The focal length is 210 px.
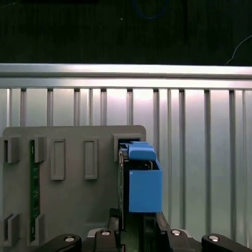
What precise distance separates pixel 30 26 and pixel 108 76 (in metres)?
1.015

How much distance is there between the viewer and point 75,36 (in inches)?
43.44

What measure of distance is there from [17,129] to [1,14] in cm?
110.5

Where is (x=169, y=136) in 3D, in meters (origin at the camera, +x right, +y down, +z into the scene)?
(0.066, 0.017, 0.319)

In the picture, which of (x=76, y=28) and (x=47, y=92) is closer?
(x=47, y=92)

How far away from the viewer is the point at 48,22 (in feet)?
3.596

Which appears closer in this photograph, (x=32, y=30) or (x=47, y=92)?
(x=47, y=92)

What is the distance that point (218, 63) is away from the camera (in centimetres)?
116.5

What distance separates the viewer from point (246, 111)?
0.325 m

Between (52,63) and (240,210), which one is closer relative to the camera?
(240,210)

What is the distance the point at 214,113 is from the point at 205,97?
0.096 ft

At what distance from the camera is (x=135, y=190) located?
0.122 m

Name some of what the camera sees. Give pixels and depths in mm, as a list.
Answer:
- disk [142,183]: 123 mm
- stand [77,205]: 297 mm
- counter [218,158]: 320 mm

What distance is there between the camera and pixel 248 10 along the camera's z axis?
119.2cm

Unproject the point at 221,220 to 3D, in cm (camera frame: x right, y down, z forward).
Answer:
(14.7, 14.5, 31.7)

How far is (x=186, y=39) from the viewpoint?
3.783 ft

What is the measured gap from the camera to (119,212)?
0.131 metres

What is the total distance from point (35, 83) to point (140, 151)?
0.240 m
